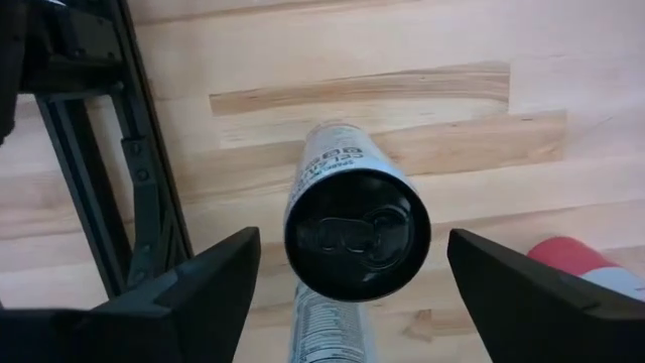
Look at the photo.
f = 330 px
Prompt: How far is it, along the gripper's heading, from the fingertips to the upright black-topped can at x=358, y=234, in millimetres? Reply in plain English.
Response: It's 9 mm.

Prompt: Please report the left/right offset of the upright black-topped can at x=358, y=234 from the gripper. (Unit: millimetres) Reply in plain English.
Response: It's 2 mm to the right.

